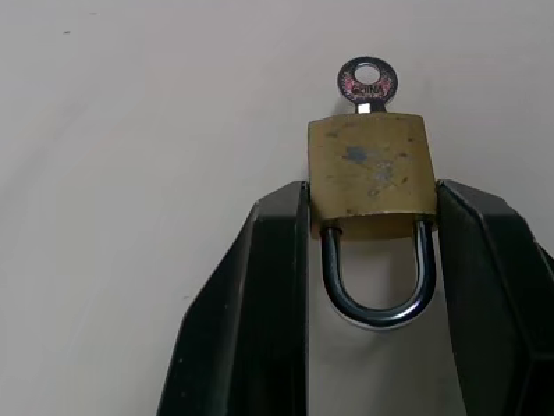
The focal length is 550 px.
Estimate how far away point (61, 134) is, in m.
0.130
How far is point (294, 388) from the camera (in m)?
0.063
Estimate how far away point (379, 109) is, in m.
0.108
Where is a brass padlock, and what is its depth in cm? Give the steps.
Position in the image: (373, 192)
Edge pixels: (310, 195), (434, 189)
Span in pixels = sqrt((434 - 310)**2 + (195 - 189)**2) = 124 px
Real span ~ 2.1 cm
Depth = focal length * real span / span in pixels = 550 * 2.1 / 124 = 9.3 cm
